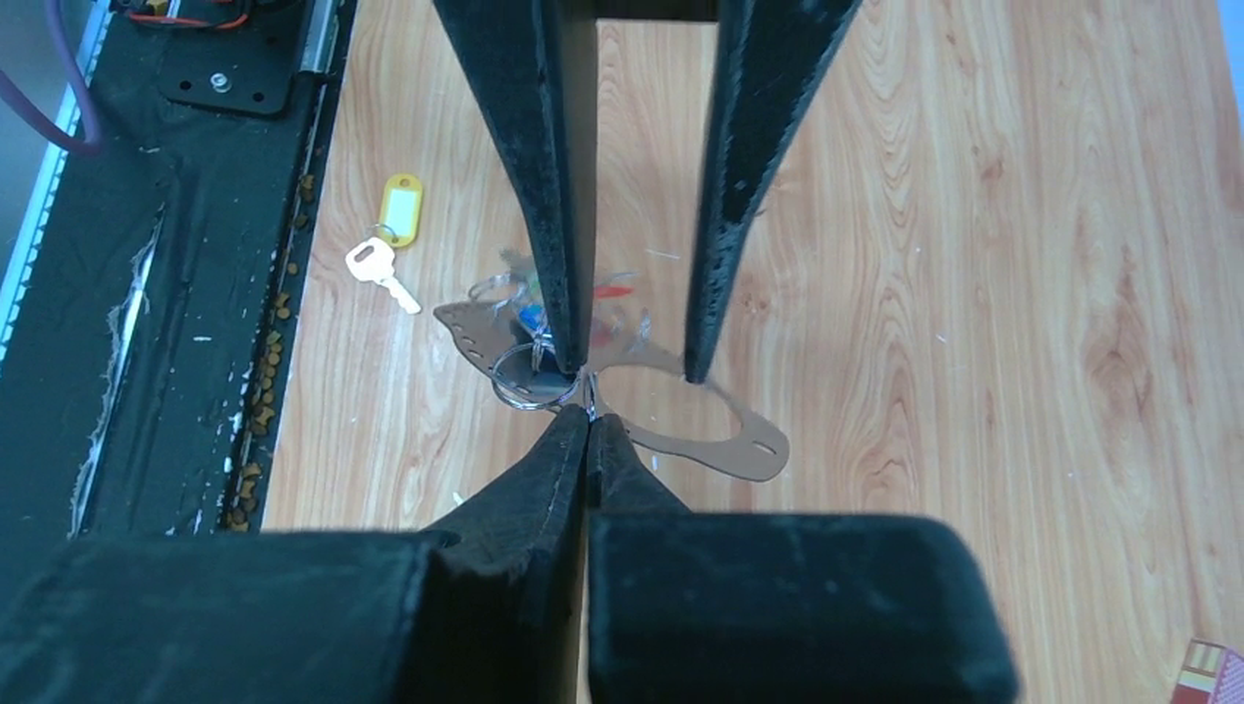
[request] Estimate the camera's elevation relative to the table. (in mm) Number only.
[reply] 369
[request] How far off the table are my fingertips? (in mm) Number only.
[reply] 221
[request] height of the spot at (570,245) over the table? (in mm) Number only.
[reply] 265
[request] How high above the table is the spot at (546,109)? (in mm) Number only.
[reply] 284
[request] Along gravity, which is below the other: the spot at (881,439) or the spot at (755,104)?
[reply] spot at (881,439)
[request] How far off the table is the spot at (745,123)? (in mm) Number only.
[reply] 291
